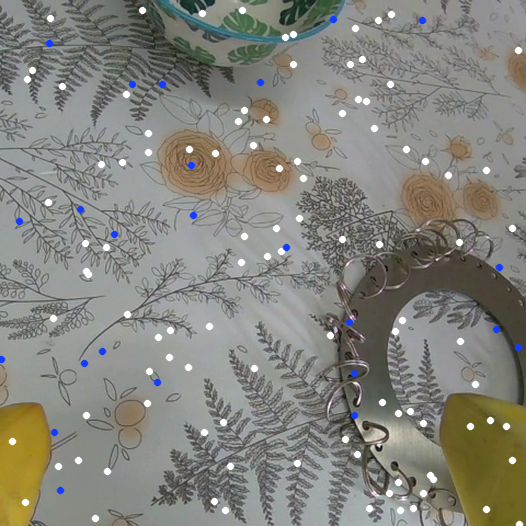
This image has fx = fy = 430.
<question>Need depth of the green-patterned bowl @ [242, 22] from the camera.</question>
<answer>25.8 cm or so.</answer>
